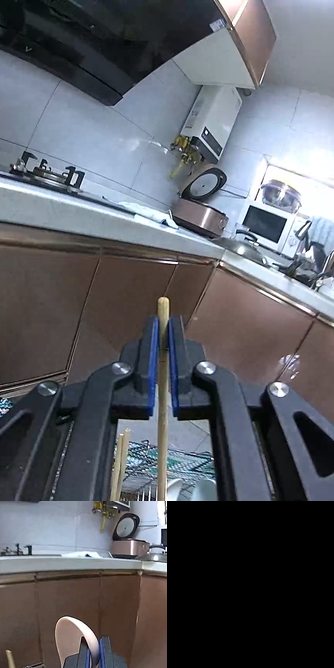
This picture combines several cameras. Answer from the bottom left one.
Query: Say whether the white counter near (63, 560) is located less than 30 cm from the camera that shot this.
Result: No.
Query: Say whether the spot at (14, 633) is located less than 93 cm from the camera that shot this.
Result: Yes.
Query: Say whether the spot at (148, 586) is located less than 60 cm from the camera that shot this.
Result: No.
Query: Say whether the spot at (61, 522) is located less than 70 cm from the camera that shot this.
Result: No.
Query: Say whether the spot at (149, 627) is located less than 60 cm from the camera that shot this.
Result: No.
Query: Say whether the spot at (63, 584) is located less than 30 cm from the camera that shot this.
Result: No.
